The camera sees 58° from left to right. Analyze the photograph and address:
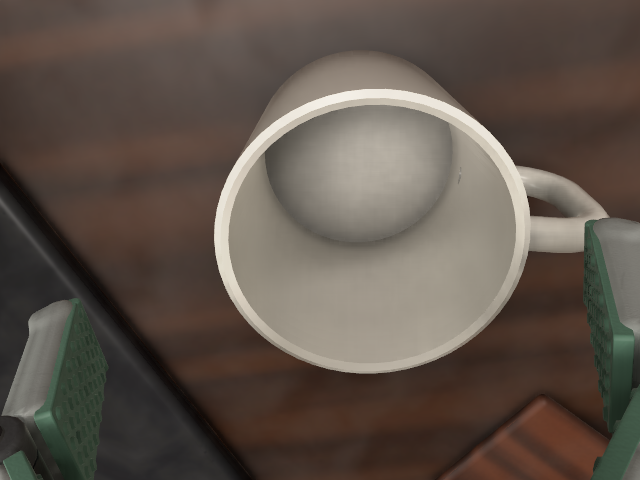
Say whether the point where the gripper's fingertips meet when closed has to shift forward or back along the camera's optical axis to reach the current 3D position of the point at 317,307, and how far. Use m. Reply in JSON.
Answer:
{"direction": "forward", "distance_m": 0.049}

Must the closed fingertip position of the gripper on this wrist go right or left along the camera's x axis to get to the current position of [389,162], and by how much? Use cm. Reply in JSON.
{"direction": "right", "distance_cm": 2.6}

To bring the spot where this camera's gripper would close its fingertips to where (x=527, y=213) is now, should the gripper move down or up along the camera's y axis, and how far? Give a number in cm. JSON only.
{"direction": "up", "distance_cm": 2.4}

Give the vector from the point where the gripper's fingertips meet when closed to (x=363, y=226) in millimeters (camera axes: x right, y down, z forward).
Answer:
(16, -22, 98)

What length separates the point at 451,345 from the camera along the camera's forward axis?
0.180m

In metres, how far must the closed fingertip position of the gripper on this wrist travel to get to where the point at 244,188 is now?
0.053

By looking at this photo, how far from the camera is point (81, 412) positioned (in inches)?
5.25

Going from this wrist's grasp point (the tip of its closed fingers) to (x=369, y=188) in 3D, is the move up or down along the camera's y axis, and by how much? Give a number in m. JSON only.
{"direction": "up", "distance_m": 0.038}

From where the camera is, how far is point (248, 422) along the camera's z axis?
0.314 meters

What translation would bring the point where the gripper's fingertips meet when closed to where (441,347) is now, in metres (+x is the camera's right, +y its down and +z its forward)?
(0.035, 0.017, 0.023)

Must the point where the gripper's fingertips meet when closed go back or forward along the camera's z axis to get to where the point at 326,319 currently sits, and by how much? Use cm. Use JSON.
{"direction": "forward", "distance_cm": 4.5}

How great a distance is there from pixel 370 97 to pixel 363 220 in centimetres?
11.1

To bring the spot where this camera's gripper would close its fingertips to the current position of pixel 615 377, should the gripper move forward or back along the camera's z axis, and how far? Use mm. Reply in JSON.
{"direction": "back", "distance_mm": 48}

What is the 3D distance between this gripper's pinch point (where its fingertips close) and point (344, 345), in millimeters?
39

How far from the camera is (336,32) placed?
22.7 cm

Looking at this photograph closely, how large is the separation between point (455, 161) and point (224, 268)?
0.374 feet

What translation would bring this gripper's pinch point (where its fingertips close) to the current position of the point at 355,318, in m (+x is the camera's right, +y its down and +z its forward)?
(0.010, 0.012, 0.049)

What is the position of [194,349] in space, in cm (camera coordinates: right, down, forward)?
(-6.3, 5.5, 29.3)

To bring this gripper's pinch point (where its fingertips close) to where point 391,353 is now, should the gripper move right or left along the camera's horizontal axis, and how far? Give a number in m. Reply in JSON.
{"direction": "right", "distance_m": 0.020}

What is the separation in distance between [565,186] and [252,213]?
0.369 feet
